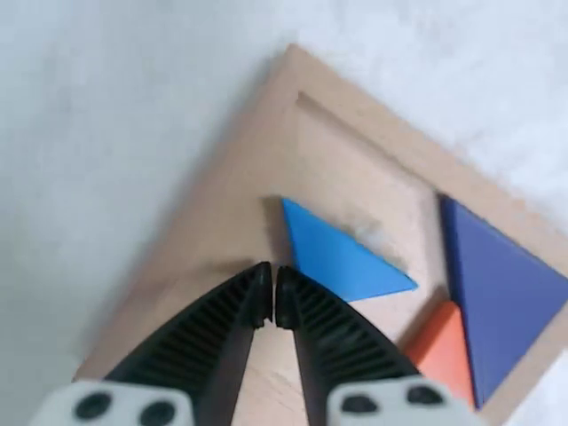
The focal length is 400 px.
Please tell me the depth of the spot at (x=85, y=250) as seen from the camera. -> Depth: 5.2 in.
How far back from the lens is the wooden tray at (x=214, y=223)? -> The depth is 5.0 in.
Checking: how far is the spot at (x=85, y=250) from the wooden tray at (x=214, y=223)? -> I'd say 1.7 in.
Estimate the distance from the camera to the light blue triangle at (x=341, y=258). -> The depth is 4.8 in.
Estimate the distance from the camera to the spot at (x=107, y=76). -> 4.9 in or so.
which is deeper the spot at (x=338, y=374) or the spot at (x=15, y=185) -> The spot at (x=15, y=185) lies farther out.
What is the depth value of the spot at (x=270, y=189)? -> That's 4.9 in.
